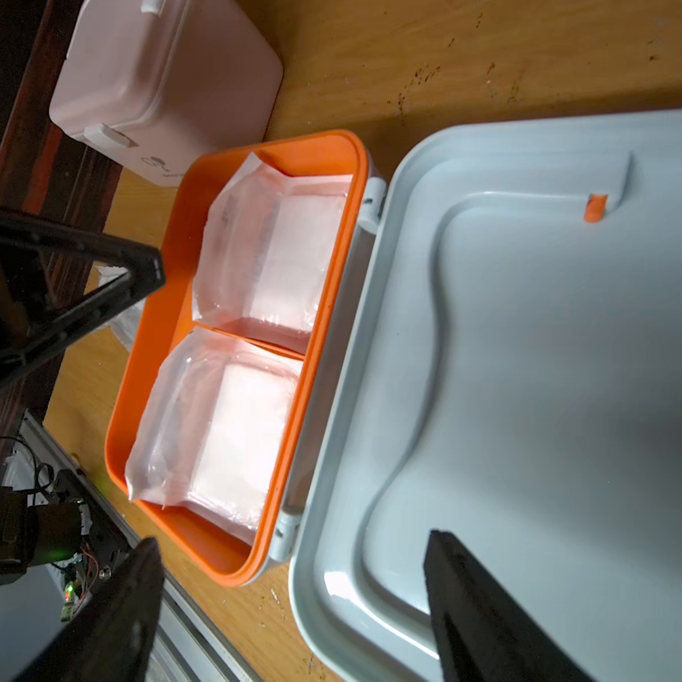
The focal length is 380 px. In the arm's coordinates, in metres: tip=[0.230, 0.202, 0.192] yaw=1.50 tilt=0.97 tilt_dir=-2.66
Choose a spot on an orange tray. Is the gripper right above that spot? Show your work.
Orange tray: at (328, 152)
Where the gripper would land: (414, 522)
Error right in the picture ≈ -0.021 m
Error up in the picture ≈ 0.170 m
Picture right, in the arm's axes = (cos(yaw), sin(yaw)) = (cos(1.50), sin(1.50)) = (0.071, 0.997)
Picture up, in the arm's axes = (-sin(yaw), cos(yaw)) = (-0.997, 0.071)
Move = error right * picture right + error up * picture up = -0.021 * (0.071, 0.997) + 0.170 * (-0.997, 0.071) = (-0.171, -0.009) m
New position = tip + move = (0.230, 0.202) + (-0.171, -0.009) = (0.059, 0.193) m
Distance to move = sqrt((-0.171)^2 + (-0.009)^2) = 0.171 m
Lined up (within 0.02 m)? 0.171 >= 0.02, so no
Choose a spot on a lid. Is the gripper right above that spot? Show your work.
Lid: at (582, 396)
Where the gripper would land: (414, 522)
Error right in the picture ≈ 0.065 m
Error up in the picture ≈ 0.045 m
Picture right, in the arm's axes = (cos(yaw), sin(yaw)) = (cos(1.50), sin(1.50)) = (0.071, 0.997)
Picture up, in the arm's axes = (-sin(yaw), cos(yaw)) = (-0.997, 0.071)
Move = error right * picture right + error up * picture up = 0.065 * (0.071, 0.997) + 0.045 * (-0.997, 0.071) = (-0.040, 0.068) m
New position = tip + move = (0.230, 0.202) + (-0.040, 0.068) = (0.190, 0.270) m
Distance to move = sqrt((-0.040)^2 + 0.068^2) = 0.079 m
Lined up (within 0.02 m)? 0.079 >= 0.02, so no
